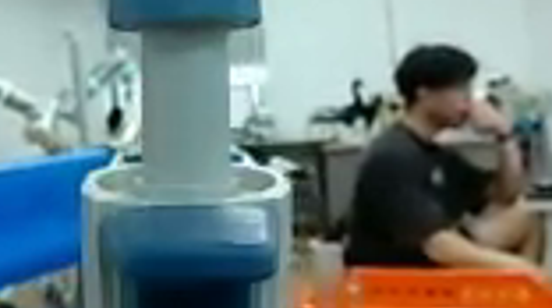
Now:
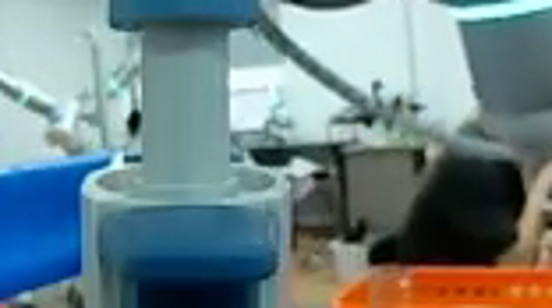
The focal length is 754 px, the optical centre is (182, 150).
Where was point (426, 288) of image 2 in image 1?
[394, 290]
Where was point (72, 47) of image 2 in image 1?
[52, 45]
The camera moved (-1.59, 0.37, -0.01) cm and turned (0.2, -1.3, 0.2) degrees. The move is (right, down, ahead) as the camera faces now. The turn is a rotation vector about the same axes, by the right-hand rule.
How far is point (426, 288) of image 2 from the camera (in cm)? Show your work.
In image 1: (394, 290)
Lens distortion: too large to triangulate
Estimated depth ≈ 80.7 cm
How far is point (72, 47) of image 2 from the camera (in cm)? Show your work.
In image 1: (52, 45)
Lens distortion: small
Corrected for the turn = (52, 45) rotated by (-0.2, 1.3, -0.2) degrees = (69, 48)
Parallax in x = 69 - 72 = -3 px, too small to triangulate
Estimated depth ≈ 654.3 cm
